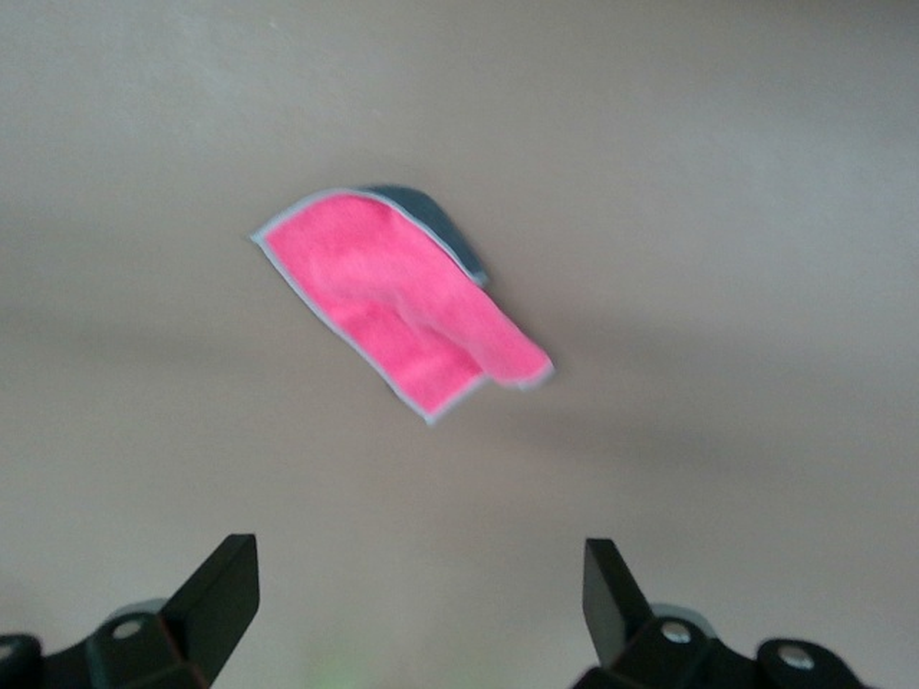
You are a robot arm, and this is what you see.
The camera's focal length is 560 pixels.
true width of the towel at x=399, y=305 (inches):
5.5
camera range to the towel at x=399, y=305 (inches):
19.4
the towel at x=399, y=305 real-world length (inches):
8.7
